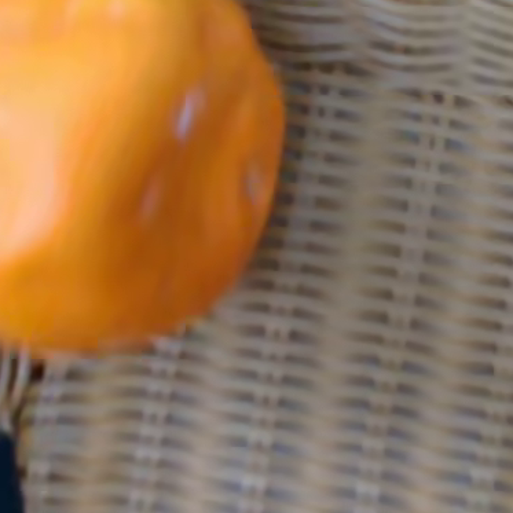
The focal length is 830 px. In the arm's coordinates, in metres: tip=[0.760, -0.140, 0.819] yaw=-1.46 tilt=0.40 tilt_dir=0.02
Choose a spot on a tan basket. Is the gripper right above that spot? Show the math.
Tan basket: pixel (512, 234)
Where the gripper would land: (322, 387)
Offset right in the picture ≈ 0.045 m
Offset up in the picture ≈ 0.036 m
Picture right, in the arm's axes = (cos(yaw), sin(yaw)) = (cos(-1.46), sin(-1.46)) = (0.111, -0.994)
Picture up, in the arm's axes = (-sin(yaw), cos(yaw)) = (0.994, 0.111)
Move = offset right × picture right + offset up × picture up = 0.045 × (0.111, -0.994) + 0.036 × (0.994, 0.111) = (0.041, -0.041) m
Target = tip + move = (0.760, -0.140) + (0.041, -0.041) = (0.801, -0.181) m
Distance to move = √(0.041² + (-0.041)²) = 0.058 m
Lined up (within 0.02 m)? 0.058 ≥ 0.02, so no
